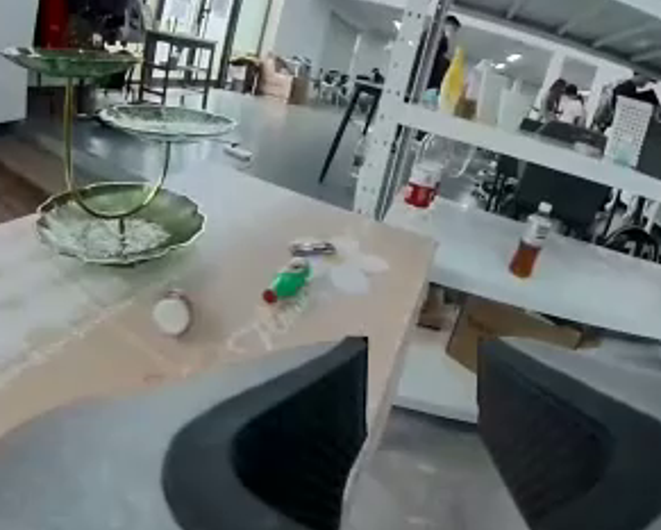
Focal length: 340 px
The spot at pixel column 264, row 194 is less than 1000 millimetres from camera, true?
Yes.
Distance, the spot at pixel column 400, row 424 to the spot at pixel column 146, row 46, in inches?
151.1 inches.
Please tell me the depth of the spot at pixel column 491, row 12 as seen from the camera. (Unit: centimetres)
93.3 centimetres.
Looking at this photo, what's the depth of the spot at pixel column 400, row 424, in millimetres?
1194 millimetres.
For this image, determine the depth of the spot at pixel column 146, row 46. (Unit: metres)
2.988 metres.
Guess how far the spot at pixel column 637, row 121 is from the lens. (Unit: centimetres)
66.6 centimetres.
